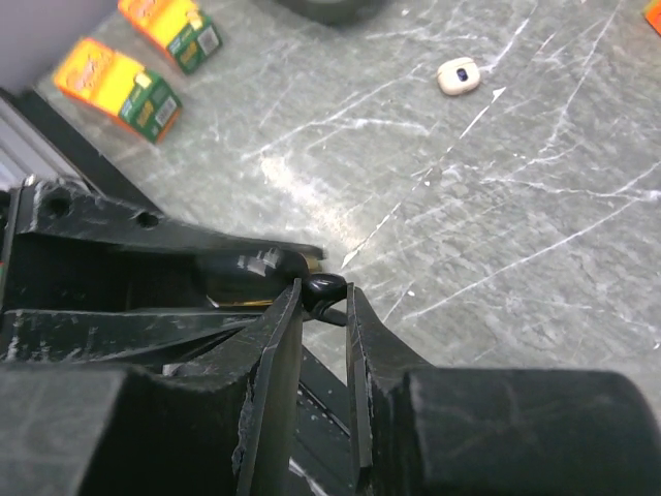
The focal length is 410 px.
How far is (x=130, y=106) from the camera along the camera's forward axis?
0.488m

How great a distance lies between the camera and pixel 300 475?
2.83 inches

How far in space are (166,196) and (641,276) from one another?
0.606 meters

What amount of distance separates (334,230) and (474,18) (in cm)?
36.5

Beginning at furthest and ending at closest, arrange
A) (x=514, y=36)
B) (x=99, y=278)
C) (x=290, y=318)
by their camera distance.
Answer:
(x=514, y=36) > (x=99, y=278) > (x=290, y=318)

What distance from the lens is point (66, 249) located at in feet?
0.550

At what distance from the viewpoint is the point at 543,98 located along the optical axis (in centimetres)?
53.9

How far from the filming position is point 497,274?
1.625ft

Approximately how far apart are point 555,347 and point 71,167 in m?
0.667

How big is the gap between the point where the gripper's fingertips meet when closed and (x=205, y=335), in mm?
62

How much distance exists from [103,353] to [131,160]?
462mm

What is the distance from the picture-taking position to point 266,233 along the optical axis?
0.519 meters

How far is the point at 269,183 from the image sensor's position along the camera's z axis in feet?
1.746

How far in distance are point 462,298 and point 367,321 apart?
41.3 centimetres

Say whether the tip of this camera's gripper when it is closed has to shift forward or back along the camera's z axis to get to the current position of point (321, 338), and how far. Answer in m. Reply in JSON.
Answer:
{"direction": "back", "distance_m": 0.054}

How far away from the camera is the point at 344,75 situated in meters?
0.558

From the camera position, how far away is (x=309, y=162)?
535 millimetres

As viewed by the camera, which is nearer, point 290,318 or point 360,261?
point 290,318

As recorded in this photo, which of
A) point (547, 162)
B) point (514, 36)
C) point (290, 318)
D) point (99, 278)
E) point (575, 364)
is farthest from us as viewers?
point (514, 36)

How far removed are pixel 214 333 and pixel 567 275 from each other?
0.459 meters

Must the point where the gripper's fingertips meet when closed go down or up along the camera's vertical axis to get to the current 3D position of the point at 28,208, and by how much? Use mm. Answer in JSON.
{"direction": "up", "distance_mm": 33}

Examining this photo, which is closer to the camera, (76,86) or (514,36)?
(76,86)

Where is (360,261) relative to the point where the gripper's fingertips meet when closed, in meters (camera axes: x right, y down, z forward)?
(0.034, 0.002, 0.357)

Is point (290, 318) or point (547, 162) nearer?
point (290, 318)

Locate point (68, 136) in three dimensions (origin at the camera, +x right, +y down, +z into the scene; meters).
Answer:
(-0.379, -0.153, 0.565)

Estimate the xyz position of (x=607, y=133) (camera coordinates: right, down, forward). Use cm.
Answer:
(35.3, -14.6, 52.5)

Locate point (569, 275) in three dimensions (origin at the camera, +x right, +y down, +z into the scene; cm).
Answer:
(28.2, 3.6, 49.1)
